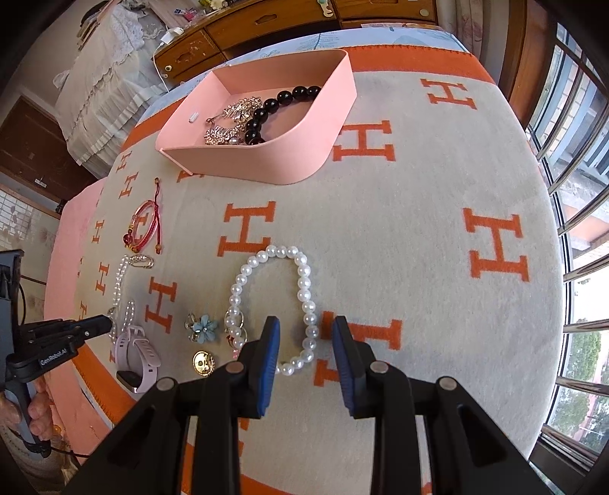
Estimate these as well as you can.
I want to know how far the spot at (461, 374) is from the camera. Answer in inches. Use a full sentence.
The camera is separated from the spot at (461, 374) by 4 in.
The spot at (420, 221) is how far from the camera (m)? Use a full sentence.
The distance from the camera to the spot at (420, 221) is 0.13 m.
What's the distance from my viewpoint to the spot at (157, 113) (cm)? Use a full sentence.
The camera sees the spot at (157, 113) at a depth of 33 cm.
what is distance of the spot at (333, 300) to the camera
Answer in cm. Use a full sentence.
Looking through the camera, the spot at (333, 300) is about 13 cm away.
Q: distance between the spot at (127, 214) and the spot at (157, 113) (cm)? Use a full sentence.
Measured in 3D, the distance from the spot at (127, 214) to the spot at (157, 113) is 26 cm.
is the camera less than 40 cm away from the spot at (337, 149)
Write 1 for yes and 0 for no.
1
